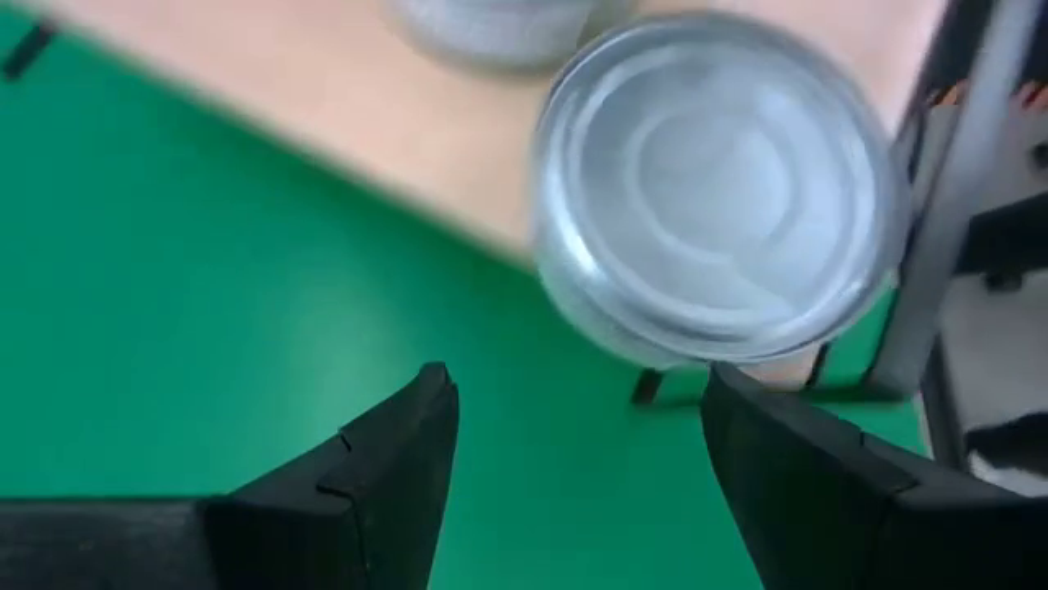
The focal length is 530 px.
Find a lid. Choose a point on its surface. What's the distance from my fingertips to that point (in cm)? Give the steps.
Where the fingertips would meet: at (578, 392), depth ≈ 11.0 cm
Lid: at (718, 181), depth ≈ 12.6 cm
Forward = object depth - fingertip depth = 12.6 - 11.0 = 1.6 cm
Right of the fingertips ≈ 3.5 cm
Down from the fingertips ≈ -4.7 cm
Straight-line distance = sqrt(forward^2 + right^2 + down^2) = sqrt(1.6^2 + 3.5^2 + (-4.7)^2) = 6.1 cm
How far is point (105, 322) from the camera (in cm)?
27.1
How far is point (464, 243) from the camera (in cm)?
30.0
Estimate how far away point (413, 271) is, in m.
0.294
